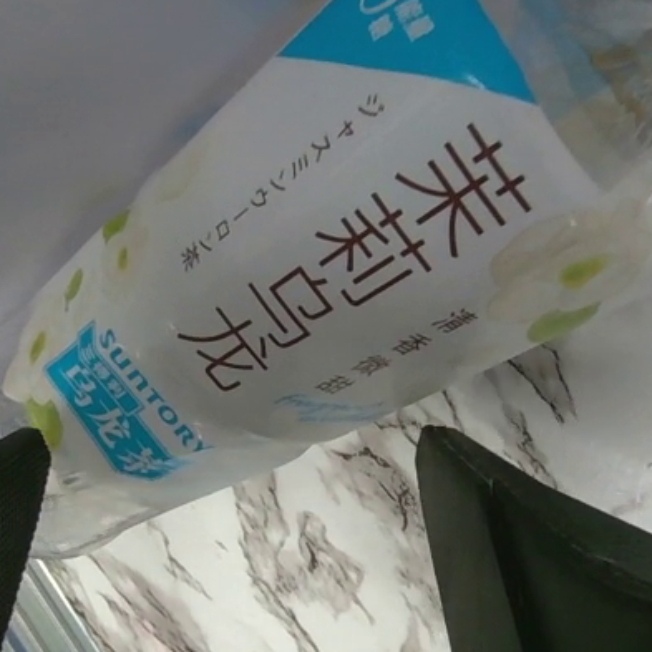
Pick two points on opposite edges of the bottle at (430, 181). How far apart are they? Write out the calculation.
True span ~ 5.7 cm
Edge pixels: (293, 41), (574, 328)
Span in the image = sqrt((574 - 293)**2 + (328 - 41)**2) = 402 px
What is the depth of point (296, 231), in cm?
10.1
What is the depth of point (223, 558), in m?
0.23
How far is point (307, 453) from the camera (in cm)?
19.4
